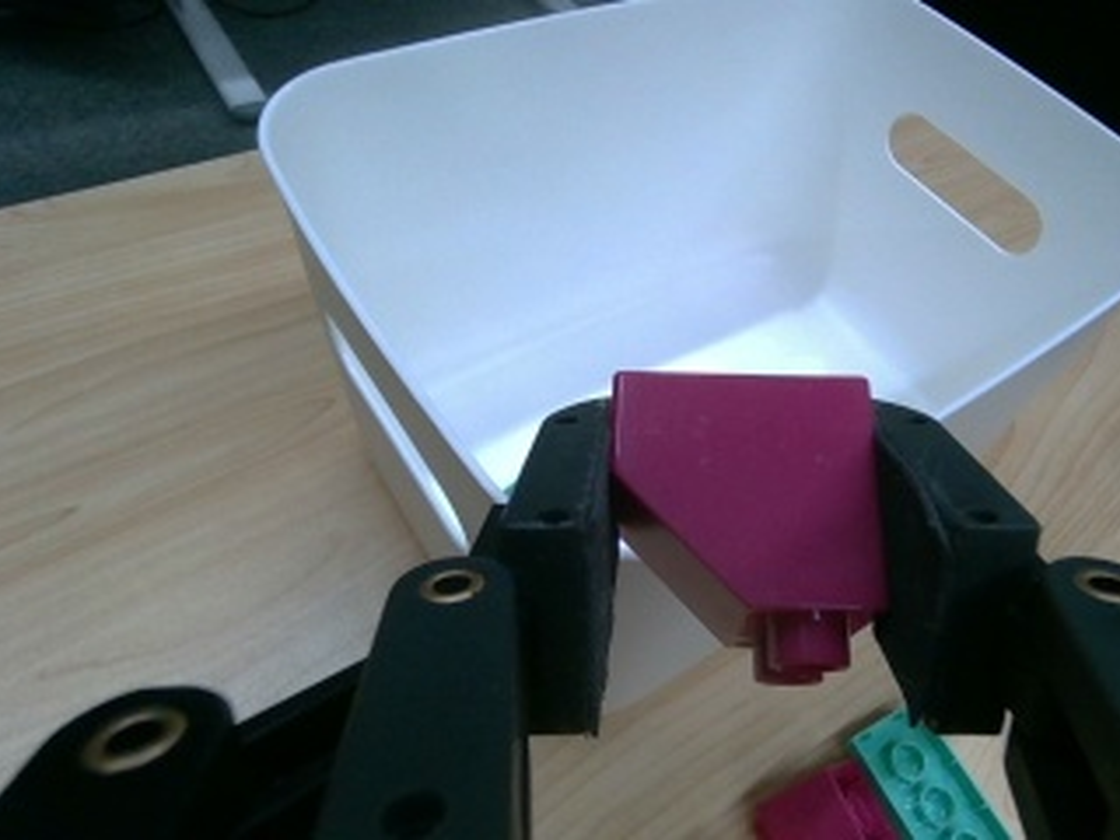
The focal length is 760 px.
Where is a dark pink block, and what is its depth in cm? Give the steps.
Location: (757, 502)
Opposite edges: (750, 376), (750, 645)
Apparent size = 645 - 376 = 269 px
Physical size ≈ 3.4 cm
Depth = focal length · physical size / apparent size = 760 · 3.4 / 269 = 9.6 cm
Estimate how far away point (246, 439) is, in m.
0.306
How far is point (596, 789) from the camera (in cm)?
25.4
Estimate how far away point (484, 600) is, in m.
0.067
